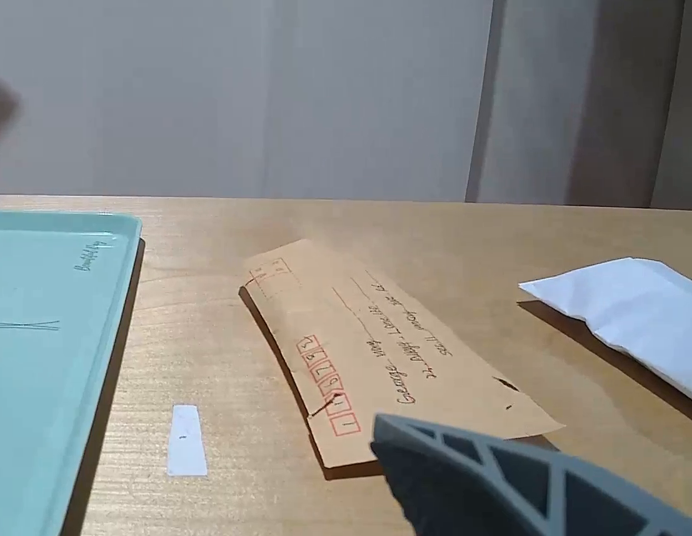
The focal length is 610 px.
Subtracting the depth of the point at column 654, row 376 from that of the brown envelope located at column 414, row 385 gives -7.4 centimeters.
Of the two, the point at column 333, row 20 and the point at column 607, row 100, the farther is the point at column 607, row 100.
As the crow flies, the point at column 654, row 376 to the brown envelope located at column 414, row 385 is 15.1 centimeters.
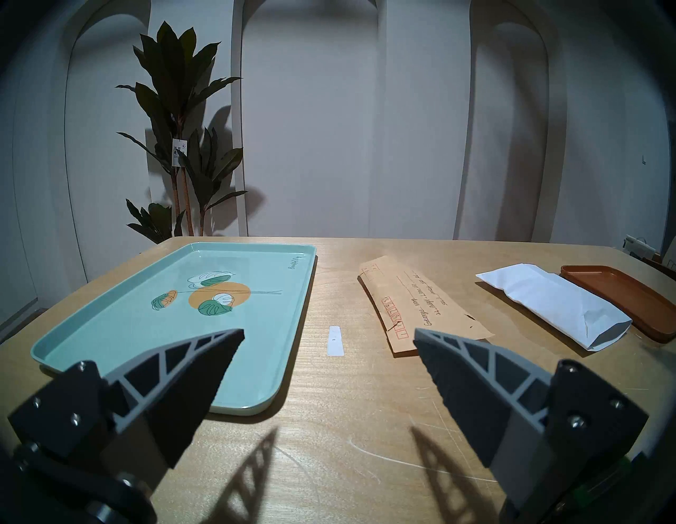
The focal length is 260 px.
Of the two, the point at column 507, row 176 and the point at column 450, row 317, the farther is the point at column 507, row 176.
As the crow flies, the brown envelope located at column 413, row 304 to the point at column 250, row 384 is 17.1 centimeters.
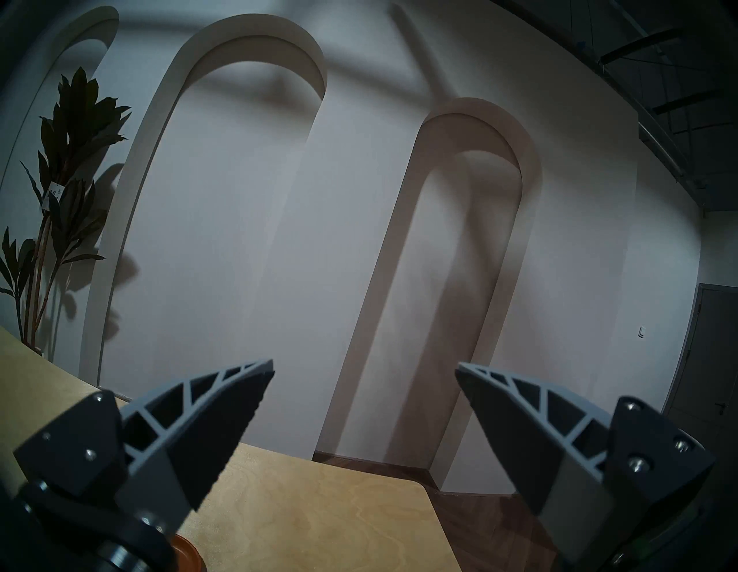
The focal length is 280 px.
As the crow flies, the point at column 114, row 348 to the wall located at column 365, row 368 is 140.6 centimeters.
